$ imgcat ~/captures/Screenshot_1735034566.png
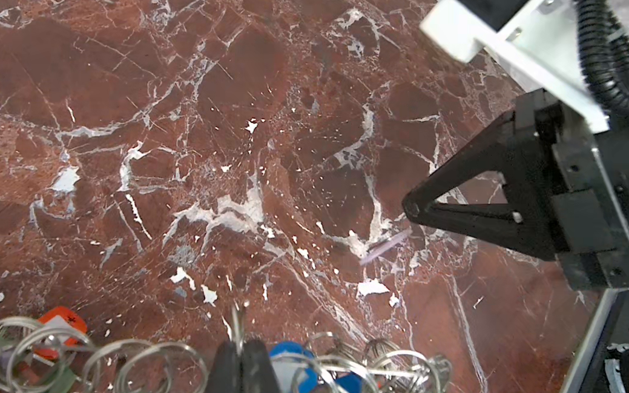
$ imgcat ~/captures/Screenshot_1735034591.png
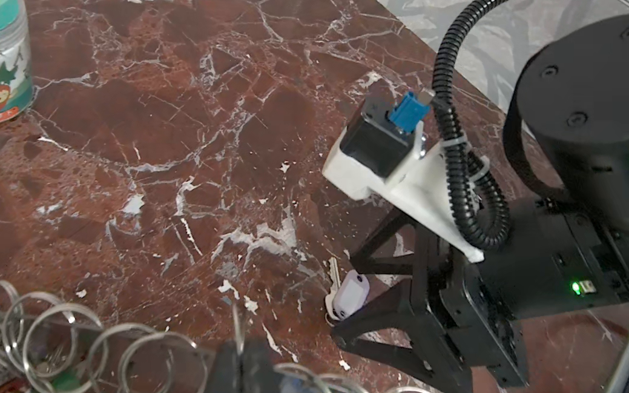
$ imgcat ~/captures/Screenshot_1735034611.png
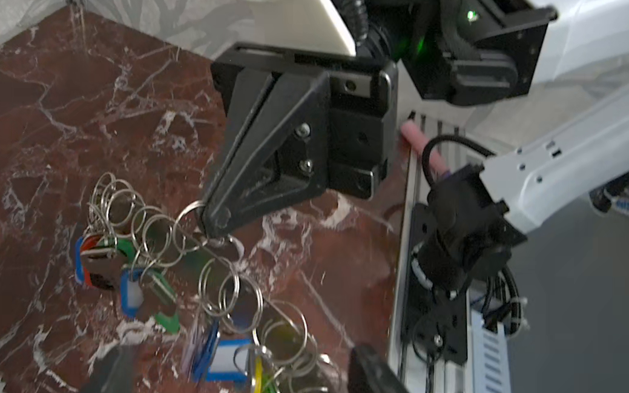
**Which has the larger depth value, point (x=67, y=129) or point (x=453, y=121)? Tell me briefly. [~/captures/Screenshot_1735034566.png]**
For point (x=67, y=129) versus point (x=453, y=121), the deeper object is point (x=453, y=121).

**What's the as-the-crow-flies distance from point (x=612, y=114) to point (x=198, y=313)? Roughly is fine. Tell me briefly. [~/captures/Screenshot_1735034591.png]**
Measured point to point, point (x=612, y=114) and point (x=198, y=313) are 27 cm apart.

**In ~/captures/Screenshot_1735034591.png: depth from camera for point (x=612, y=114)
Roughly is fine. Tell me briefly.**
The distance between the lens and point (x=612, y=114) is 16 cm.

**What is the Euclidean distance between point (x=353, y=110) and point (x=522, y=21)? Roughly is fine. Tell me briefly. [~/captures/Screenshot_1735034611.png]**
The distance from point (x=353, y=110) to point (x=522, y=21) is 14 cm.

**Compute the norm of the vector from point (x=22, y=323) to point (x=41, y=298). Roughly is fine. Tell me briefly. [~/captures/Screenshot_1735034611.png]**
The segment joining point (x=22, y=323) and point (x=41, y=298) has a length of 3 cm.

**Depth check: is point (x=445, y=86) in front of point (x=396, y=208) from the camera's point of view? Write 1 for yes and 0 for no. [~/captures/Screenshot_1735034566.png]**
0

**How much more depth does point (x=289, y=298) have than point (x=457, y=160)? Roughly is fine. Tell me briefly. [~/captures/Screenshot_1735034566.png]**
Along the optical axis, point (x=289, y=298) is offset behind point (x=457, y=160) by 6 cm.

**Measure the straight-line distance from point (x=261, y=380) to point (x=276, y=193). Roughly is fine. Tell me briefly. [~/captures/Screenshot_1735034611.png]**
distance from point (x=261, y=380) to point (x=276, y=193) is roughly 8 cm

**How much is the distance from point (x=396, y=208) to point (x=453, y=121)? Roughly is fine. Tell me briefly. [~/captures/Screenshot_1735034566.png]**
Point (x=396, y=208) and point (x=453, y=121) are 16 cm apart.

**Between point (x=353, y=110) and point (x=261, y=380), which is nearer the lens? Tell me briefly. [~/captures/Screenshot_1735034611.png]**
Of point (x=261, y=380) and point (x=353, y=110), nearest the camera position is point (x=261, y=380).

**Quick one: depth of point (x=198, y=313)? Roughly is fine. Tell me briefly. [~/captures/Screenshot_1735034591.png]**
Point (x=198, y=313) appears at a camera distance of 31 cm.

